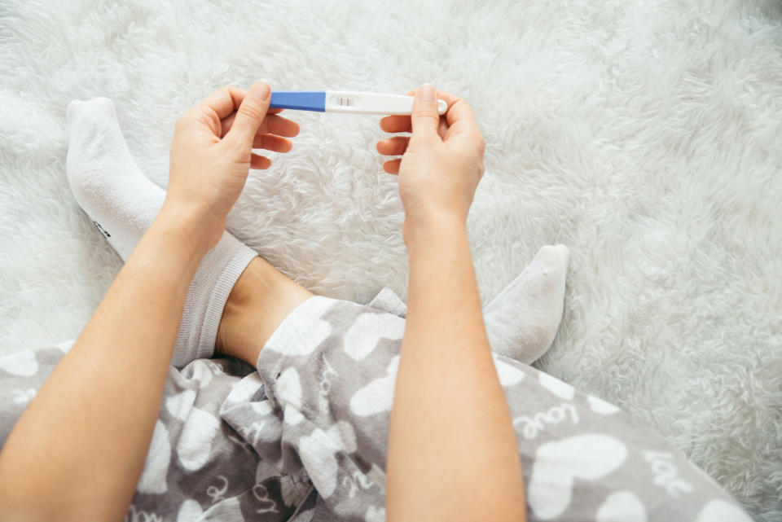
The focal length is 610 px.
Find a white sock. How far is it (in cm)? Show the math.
Location: (137, 212)
Opposite edges: (68, 105), (217, 325)
Size in the image = √((217 - 68)² + (325 - 105)²) = 266 px
Physical size ≈ 22.6 cm
Depth = focal length × physical size / size in the image = 610 × 22.6 / 266 = 51.8 cm
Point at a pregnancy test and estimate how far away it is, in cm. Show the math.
Location: (345, 102)
Opposite edges: (272, 98), (446, 107)
Size in the image = √((446 - 272)² + (107 - 98)²) = 174 px
Physical size ≈ 12.7 cm
Depth = focal length × physical size / size in the image = 610 × 12.7 / 174 = 44.5 cm
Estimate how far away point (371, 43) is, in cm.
54.6
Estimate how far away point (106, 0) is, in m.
0.549
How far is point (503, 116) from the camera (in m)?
0.539
